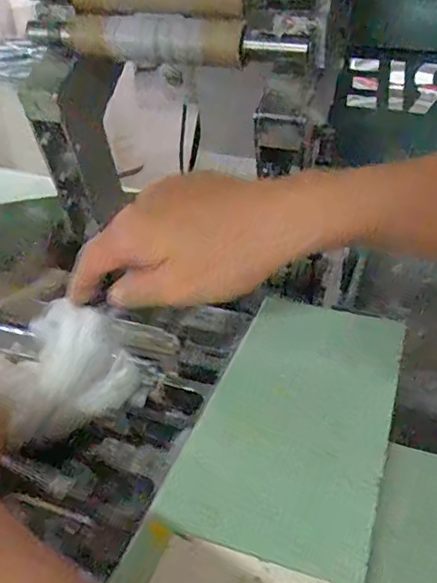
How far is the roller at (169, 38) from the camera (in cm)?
47.7
